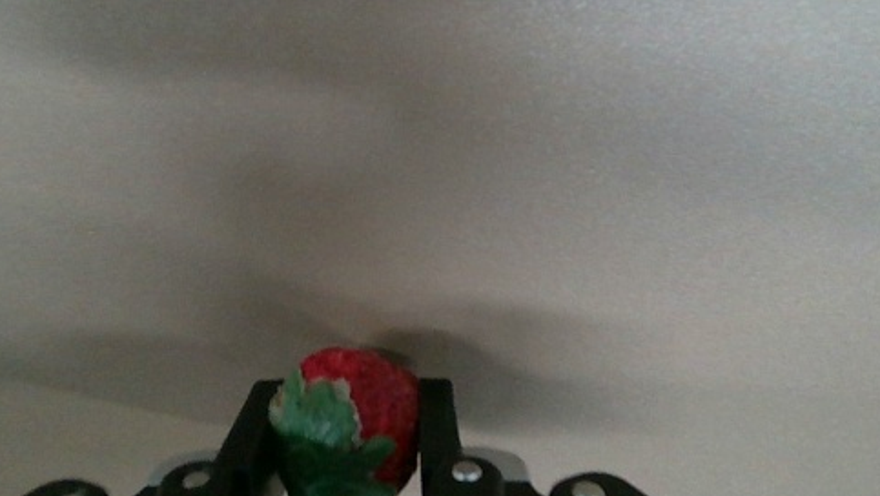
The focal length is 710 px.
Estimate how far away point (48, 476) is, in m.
0.173
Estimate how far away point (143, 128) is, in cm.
14.5
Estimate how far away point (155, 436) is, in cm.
16.8
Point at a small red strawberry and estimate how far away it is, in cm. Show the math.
Position in the image: (345, 414)
Edges: (279, 432), (416, 432)
Size in pixels = 416 - 279 = 137 px
Actual size ≈ 2.7 cm
Depth = focal length × actual size / size in pixels = 710 × 2.7 / 137 = 14.0 cm
